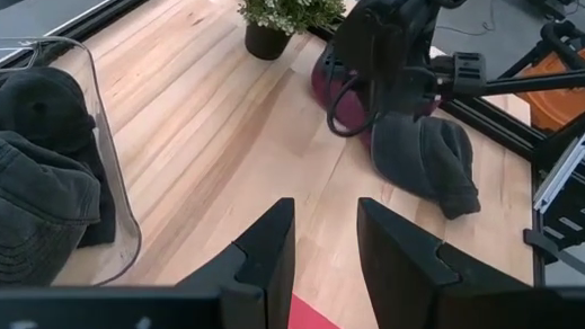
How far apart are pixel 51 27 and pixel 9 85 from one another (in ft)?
5.095

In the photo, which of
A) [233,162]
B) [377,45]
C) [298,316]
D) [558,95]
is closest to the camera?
[377,45]

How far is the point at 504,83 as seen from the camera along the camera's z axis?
1.985 ft

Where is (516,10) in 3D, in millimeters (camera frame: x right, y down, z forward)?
(2156, -1480, 3416)

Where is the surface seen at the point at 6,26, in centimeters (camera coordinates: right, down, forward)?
(-118.2, -57.0, 148.0)

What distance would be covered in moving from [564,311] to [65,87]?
41.1 centimetres

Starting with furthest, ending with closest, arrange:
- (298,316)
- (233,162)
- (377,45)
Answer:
(233,162) > (298,316) > (377,45)

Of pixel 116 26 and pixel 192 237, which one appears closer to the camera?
pixel 192 237

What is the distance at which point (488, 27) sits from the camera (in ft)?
9.885

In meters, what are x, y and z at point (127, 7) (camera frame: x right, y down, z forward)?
(-0.253, -0.242, 0.551)

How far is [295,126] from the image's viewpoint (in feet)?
1.773

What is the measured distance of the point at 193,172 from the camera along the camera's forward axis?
1.467ft

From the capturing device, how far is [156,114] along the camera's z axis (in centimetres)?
47.3

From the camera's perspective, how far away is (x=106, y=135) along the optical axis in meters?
0.433

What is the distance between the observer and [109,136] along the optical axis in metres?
0.434

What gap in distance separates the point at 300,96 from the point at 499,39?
306.6 cm

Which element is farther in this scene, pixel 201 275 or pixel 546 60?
pixel 546 60

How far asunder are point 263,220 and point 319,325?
28.8cm

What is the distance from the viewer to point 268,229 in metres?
0.083

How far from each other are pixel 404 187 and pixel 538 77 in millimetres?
297

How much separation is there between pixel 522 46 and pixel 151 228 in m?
3.527

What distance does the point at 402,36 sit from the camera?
28.4 centimetres

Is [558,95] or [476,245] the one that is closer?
[476,245]
